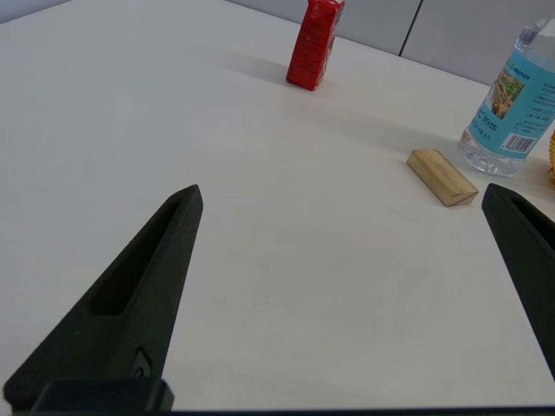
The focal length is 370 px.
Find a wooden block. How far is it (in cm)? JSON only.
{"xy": [433, 168], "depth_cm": 32.2}
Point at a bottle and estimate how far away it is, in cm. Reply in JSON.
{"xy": [554, 59], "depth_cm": 30.1}
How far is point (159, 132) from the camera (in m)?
0.28
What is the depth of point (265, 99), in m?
0.37
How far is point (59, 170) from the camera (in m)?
0.22
